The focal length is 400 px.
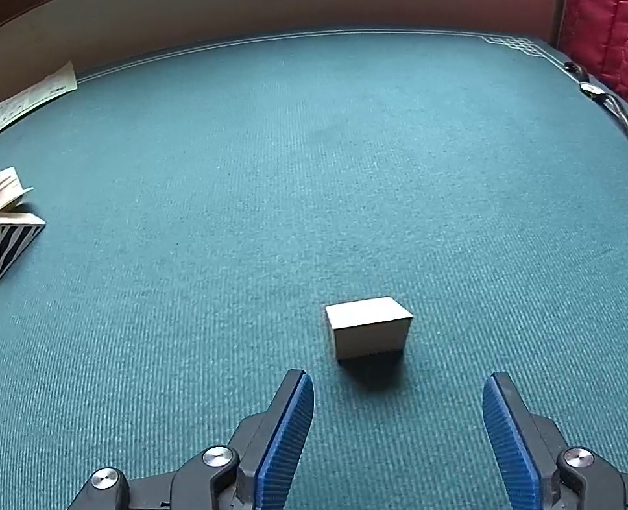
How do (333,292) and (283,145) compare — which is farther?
(283,145)

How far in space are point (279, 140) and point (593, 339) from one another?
0.763 ft

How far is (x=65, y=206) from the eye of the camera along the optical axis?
24.8cm

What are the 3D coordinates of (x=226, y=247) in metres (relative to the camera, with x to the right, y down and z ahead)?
(-0.047, -0.004, 0.209)

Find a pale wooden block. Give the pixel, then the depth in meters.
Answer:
[370,329], 0.148 meters

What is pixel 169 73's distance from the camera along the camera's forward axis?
1.256ft

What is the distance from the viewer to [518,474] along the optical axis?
0.07 m

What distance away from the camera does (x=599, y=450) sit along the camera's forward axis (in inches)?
4.69

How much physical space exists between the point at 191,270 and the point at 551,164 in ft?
0.82

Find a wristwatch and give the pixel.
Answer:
(606, 101)

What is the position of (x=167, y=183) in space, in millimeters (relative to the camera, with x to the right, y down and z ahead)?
(-99, -47, 251)

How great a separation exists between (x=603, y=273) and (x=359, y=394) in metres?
0.15

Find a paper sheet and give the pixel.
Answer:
[28, 101]

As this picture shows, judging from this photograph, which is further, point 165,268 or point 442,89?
point 442,89

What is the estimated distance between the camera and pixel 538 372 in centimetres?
14.8

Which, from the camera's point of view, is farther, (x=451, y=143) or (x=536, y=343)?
(x=451, y=143)

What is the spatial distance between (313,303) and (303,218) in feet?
0.18

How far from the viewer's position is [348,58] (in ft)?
1.23

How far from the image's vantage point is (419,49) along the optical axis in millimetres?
397

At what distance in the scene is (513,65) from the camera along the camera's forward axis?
0.38 meters
